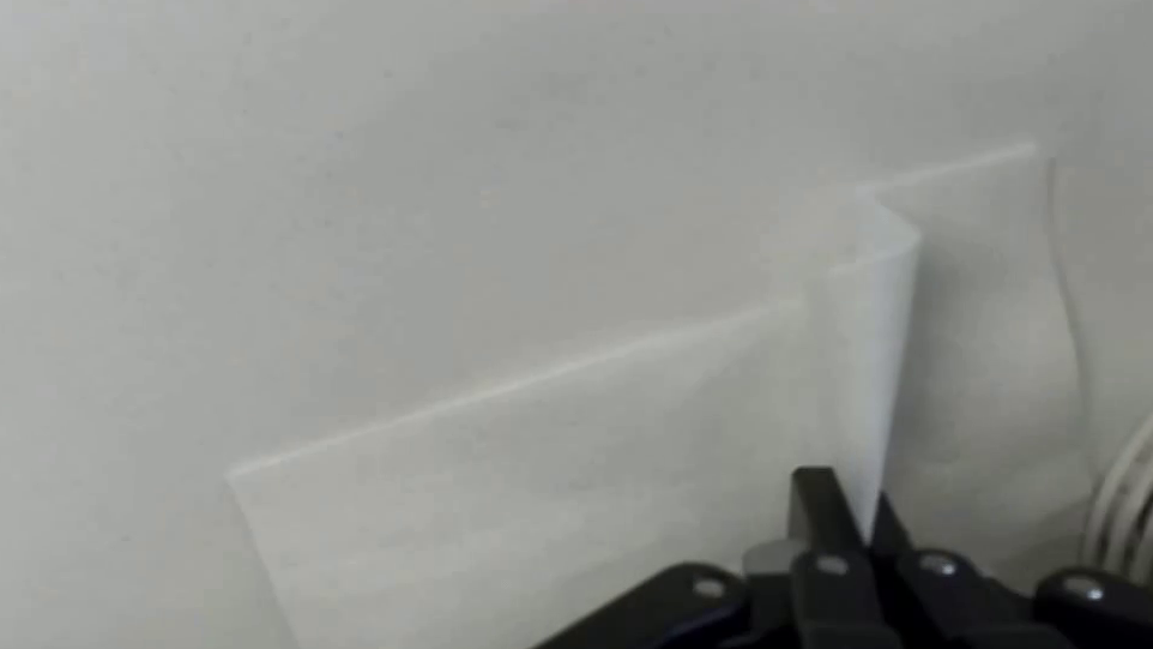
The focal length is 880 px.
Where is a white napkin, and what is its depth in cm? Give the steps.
Location: (469, 520)
Edges: (266, 566), (1069, 336)
Span in pixels = √((1069 - 266)² + (566 - 336)²) = 835 px
True span ≈ 17.0 cm
Depth = focal length × true span / span in pixels = 880 × 17.0 / 835 = 17.9 cm
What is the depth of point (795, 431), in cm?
17.6
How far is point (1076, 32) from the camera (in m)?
0.15
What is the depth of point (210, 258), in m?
0.17
